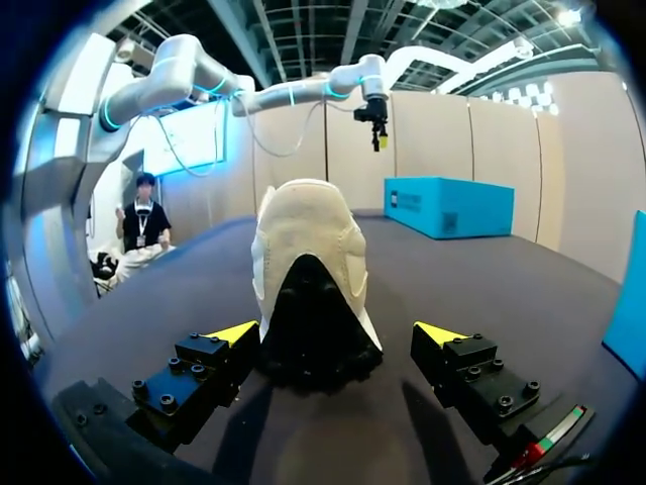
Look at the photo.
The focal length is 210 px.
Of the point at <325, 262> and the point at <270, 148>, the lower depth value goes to the point at <325, 262>.
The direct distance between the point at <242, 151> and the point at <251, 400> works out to 2.15m.
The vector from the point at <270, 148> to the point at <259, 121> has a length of 0.33m.
